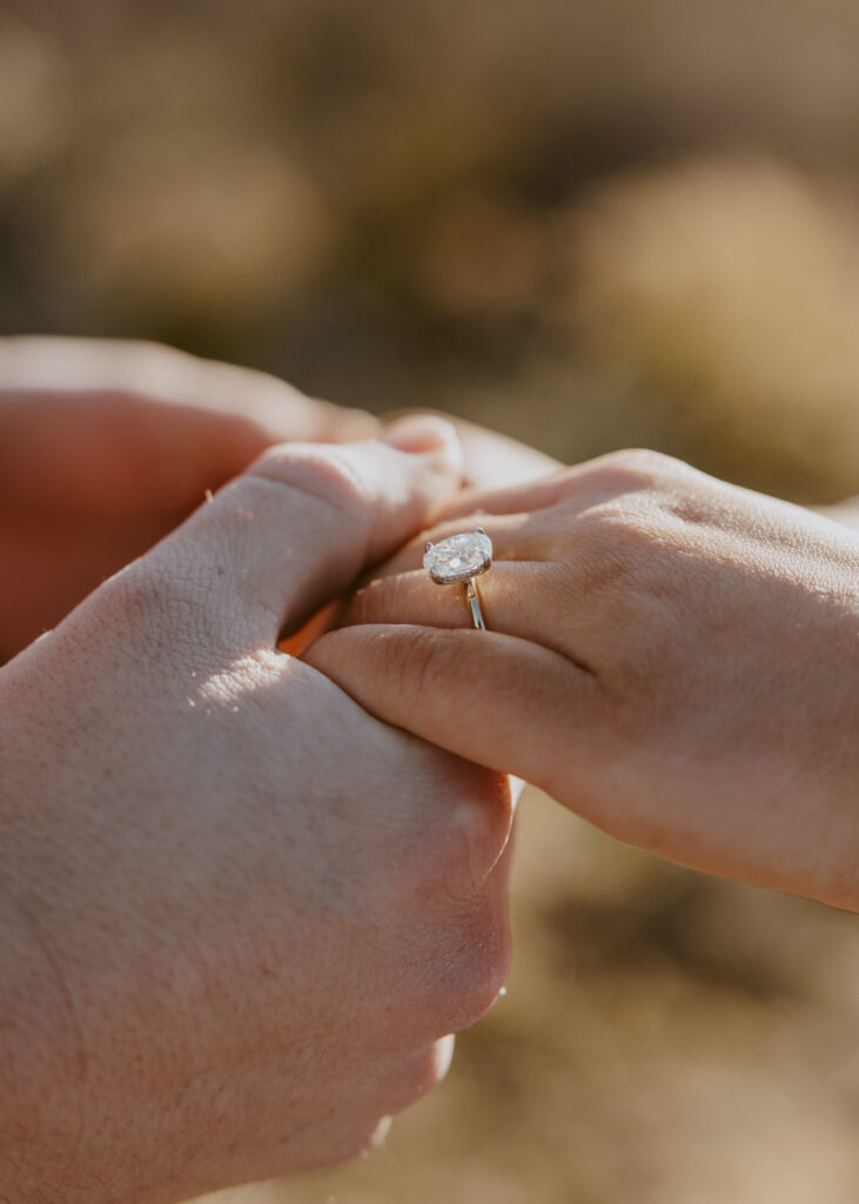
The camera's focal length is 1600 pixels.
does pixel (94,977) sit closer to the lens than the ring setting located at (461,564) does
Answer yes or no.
yes
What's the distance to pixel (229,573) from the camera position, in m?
0.238 m
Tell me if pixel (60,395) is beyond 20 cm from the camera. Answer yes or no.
yes
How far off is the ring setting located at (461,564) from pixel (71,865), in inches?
2.9 in
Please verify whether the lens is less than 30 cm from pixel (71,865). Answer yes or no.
yes
